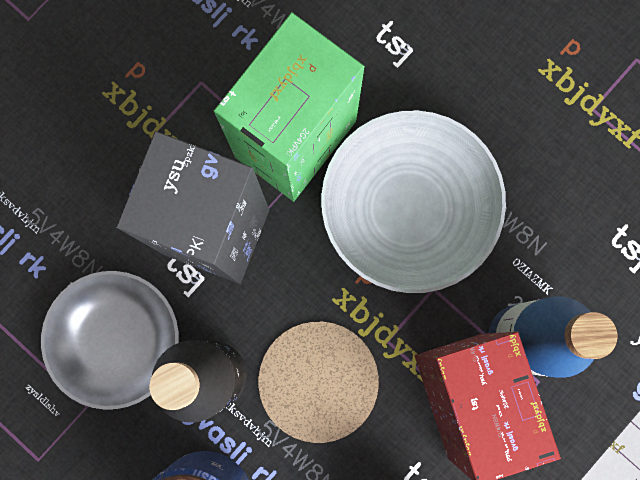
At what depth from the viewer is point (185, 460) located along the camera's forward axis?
786 millimetres

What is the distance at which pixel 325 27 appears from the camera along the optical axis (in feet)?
2.94

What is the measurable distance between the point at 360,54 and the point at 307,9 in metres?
0.06

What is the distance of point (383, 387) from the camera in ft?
2.82

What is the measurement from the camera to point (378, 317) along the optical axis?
86.7 centimetres

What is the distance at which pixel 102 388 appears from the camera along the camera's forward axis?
850 mm

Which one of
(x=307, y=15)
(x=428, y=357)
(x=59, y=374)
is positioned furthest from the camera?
(x=307, y=15)

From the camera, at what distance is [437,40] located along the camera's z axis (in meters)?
0.89

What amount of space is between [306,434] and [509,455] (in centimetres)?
21.9

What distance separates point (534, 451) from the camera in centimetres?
68.9

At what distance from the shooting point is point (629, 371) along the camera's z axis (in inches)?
33.91

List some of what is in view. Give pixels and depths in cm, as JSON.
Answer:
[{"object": "bowl", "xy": [413, 201], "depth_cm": 87.4}]

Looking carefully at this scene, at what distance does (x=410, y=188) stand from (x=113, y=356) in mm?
300

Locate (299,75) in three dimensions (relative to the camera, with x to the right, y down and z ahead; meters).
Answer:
(-0.015, -0.118, 0.707)

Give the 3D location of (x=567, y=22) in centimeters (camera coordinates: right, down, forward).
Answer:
(22.5, -19.8, 89.5)

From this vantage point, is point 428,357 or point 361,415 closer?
point 428,357

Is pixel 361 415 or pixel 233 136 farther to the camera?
pixel 361 415

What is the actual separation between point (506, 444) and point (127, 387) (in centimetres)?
33.8
